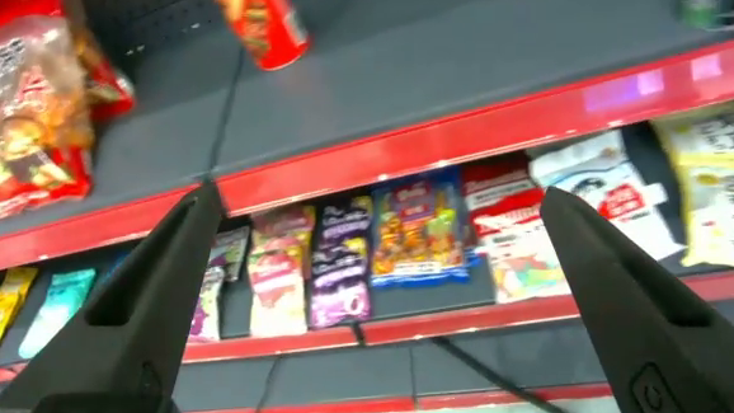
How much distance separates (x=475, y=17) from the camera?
1.294ft

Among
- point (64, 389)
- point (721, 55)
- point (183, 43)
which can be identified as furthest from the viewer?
point (183, 43)

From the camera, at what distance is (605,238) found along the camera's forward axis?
10.3cm

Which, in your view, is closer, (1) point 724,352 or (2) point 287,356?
(1) point 724,352

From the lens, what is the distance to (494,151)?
33.9cm

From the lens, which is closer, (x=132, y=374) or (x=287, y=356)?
(x=132, y=374)

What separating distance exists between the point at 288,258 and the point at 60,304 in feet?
1.971

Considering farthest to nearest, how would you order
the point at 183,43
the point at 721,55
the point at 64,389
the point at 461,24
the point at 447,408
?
1. the point at 447,408
2. the point at 183,43
3. the point at 461,24
4. the point at 721,55
5. the point at 64,389

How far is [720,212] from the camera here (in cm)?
59.4

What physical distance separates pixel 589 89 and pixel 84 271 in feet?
3.616

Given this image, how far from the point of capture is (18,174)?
0.447 metres

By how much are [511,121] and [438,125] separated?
2.16 inches

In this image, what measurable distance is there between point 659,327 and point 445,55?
33.6 cm

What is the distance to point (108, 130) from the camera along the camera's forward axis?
1.724 feet

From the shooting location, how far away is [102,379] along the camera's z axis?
63 millimetres

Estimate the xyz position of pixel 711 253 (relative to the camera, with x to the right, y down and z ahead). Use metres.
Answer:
(0.462, 0.063, 0.571)

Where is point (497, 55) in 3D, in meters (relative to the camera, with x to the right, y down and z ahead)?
(0.107, -0.124, 0.351)

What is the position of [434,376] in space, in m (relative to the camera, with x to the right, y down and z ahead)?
(0.162, 0.409, 0.988)

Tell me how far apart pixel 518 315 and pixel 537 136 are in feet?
1.306

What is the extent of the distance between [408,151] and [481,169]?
1.549ft

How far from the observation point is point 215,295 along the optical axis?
813mm

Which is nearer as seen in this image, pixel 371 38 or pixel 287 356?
pixel 371 38

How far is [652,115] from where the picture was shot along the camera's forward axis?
12.35 inches
